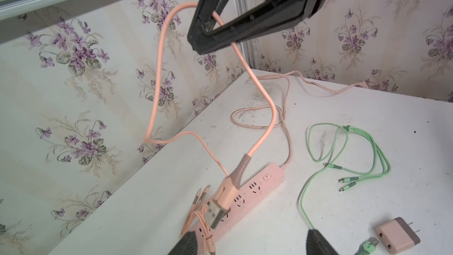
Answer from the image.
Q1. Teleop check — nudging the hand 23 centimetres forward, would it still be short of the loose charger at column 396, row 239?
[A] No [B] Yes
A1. [A] No

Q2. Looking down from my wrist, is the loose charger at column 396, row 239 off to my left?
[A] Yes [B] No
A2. [B] No

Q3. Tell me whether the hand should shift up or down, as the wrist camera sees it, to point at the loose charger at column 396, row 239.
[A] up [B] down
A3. [B] down

